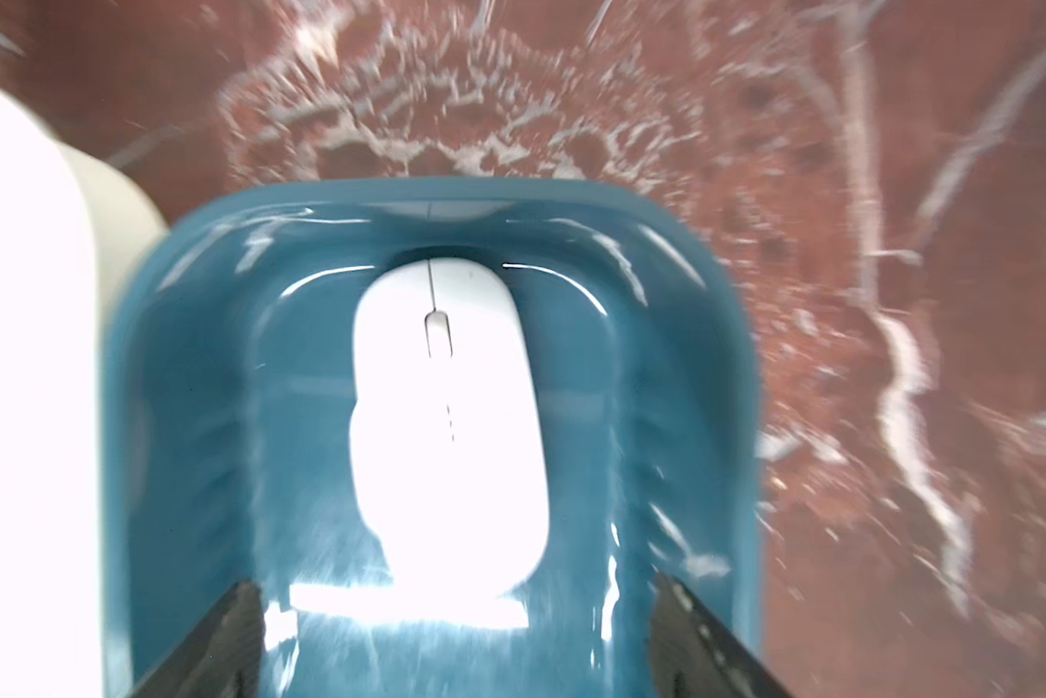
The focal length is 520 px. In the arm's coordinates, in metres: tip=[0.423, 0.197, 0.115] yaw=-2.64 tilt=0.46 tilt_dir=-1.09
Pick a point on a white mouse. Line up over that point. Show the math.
White mouse: pixel (443, 425)
Going straight down, the gripper lands at: (456, 482)
Gap right in the picture: about -0.004 m
Gap up in the picture: about 0.018 m
Picture right, in the arm's axes = (cos(yaw), sin(yaw)) = (cos(-2.64), sin(-2.64)) = (-0.877, -0.481)
Picture up, in the arm's axes = (-sin(yaw), cos(yaw)) = (0.481, -0.877)
Move = gap right * picture right + gap up * picture up = -0.004 * (-0.877, -0.481) + 0.018 * (0.481, -0.877) = (0.012, -0.014) m
New position = tip + move = (0.423, 0.197) + (0.012, -0.014) = (0.435, 0.183) m
Length of the move = sqrt(0.012^2 + (-0.014)^2) = 0.018 m
Lined up before moving (within 0.02 m)? 0.018 < 0.02, so yes
